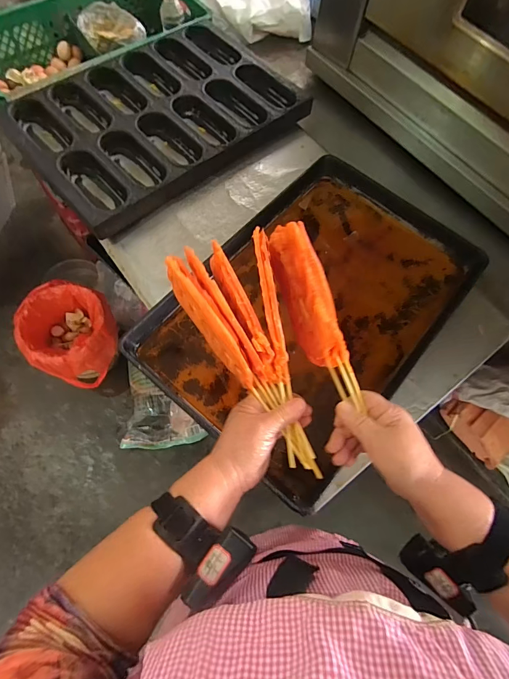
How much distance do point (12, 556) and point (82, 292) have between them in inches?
33.78

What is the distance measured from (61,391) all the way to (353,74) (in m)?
1.348

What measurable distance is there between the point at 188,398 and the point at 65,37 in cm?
125.2

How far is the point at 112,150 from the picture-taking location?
80.6 cm

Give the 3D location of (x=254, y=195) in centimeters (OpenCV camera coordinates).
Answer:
(-0.1, -31.4, 79.4)

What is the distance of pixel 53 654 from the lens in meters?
0.251

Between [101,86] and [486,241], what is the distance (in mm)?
960

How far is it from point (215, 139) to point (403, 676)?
924 mm

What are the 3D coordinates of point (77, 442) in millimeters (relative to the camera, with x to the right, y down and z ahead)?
(-617, 358, 1275)

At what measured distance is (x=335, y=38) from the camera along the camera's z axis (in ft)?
2.886

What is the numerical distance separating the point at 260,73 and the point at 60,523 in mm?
1418

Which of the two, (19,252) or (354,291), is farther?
(19,252)

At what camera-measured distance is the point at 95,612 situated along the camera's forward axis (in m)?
0.282

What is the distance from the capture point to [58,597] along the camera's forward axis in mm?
285

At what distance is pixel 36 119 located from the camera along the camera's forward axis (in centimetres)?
81.3

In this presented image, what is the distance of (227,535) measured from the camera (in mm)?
331

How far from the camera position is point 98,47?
111.1 cm

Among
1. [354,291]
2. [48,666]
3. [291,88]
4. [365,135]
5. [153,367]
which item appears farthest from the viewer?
[365,135]

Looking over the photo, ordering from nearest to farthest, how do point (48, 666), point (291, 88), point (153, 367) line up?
point (48, 666) → point (153, 367) → point (291, 88)

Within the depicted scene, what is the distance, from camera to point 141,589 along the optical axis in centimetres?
30.4

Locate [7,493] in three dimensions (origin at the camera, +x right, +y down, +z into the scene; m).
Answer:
(-0.810, 0.506, 1.197)

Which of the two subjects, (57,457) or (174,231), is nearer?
(174,231)

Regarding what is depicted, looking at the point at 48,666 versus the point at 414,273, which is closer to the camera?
the point at 48,666
